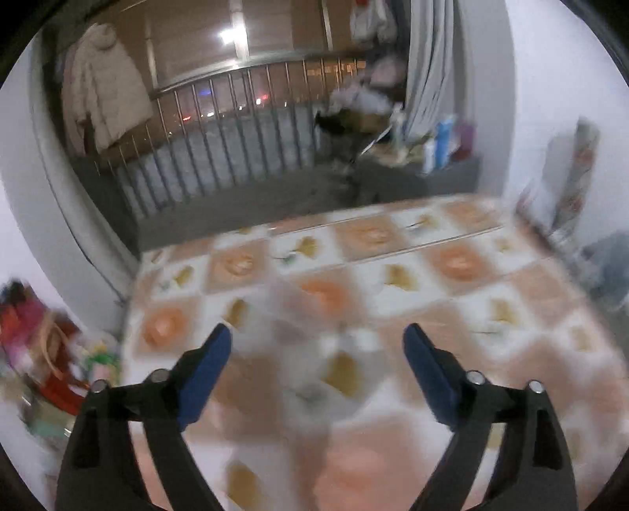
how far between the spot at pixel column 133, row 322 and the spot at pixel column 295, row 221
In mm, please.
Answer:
304 millimeters
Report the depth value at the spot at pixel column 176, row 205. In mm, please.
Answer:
1883 millimeters
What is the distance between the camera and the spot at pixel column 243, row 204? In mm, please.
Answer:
1668 millimeters
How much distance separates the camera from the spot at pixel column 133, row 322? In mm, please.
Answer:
268 millimeters
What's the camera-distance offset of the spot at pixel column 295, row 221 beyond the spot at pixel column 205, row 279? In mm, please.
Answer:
79 millimeters
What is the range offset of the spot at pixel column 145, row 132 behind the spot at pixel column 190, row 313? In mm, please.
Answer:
1117 millimeters
